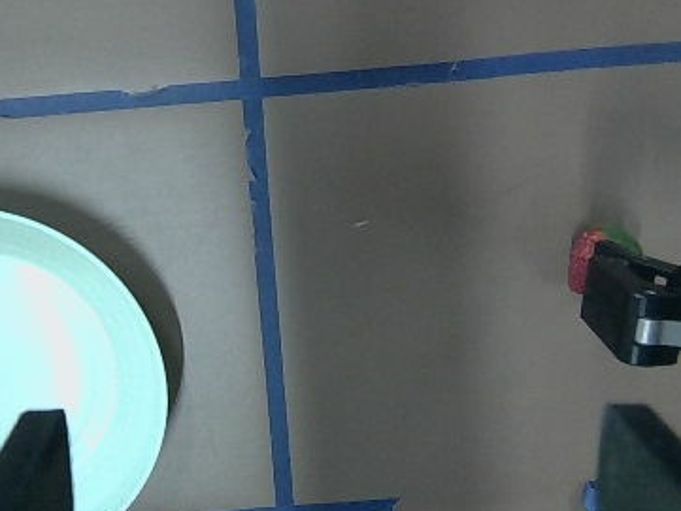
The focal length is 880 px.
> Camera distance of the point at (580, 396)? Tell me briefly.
The depth is 19.2 inches.
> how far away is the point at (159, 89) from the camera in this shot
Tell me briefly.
It's roughly 16.6 inches from the lens.
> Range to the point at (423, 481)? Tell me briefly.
The depth is 19.5 inches.
